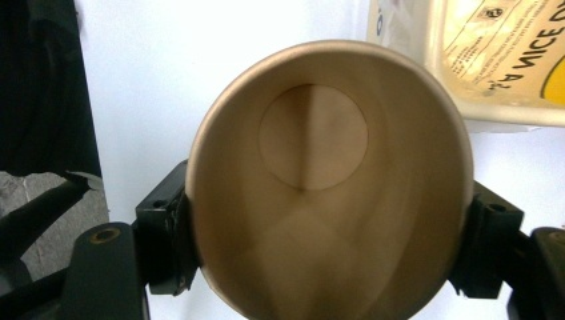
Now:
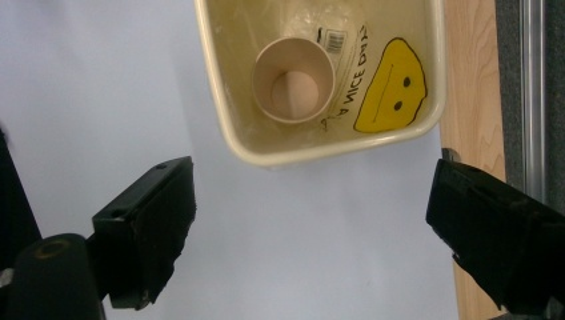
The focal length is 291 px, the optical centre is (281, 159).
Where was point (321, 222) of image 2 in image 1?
hidden
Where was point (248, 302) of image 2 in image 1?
hidden
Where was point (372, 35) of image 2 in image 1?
out of view
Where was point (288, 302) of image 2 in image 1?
hidden
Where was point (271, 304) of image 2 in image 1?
hidden
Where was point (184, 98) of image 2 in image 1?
[299, 18]
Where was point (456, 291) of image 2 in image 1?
out of view
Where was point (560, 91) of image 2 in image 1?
out of view
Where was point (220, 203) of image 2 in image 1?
hidden
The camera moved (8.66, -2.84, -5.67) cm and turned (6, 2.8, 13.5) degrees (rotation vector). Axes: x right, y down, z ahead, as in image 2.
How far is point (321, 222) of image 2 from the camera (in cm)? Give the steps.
Same point in image 1: hidden, so can't triangulate
Depth ≈ 36.3 cm
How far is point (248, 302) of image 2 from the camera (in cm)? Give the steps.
Same point in image 1: hidden, so can't triangulate
Depth ≈ 37.6 cm
